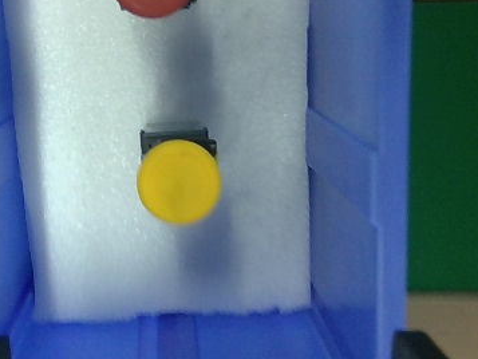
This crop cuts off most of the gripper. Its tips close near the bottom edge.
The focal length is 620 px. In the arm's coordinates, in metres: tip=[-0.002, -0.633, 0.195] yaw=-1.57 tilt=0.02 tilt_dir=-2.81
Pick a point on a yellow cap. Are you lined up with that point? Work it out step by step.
Yellow cap: at (178, 173)
Spot straight below the gripper: (175, 216)
Offset right in the picture ≈ 0.002 m
Offset up in the picture ≈ 0.020 m
Picture right, in the arm's axes = (cos(yaw), sin(yaw)) = (cos(-1.57), sin(-1.57)) = (0.001, -1.000)
Picture up, in the arm's axes = (-sin(yaw), cos(yaw)) = (1.000, 0.001)
Move = offset right × picture right + offset up × picture up = 0.002 × (0.001, -1.000) + 0.020 × (1.000, 0.001) = (0.020, -0.002) m
Goal = tip + move = (-0.002, -0.633) + (0.020, -0.002) = (0.018, -0.635) m
Distance to move = √(0.020² + (-0.002)²) = 0.02010 m
Lined up (within 0.02 m)? 0.02010 ≥ 0.02, so no
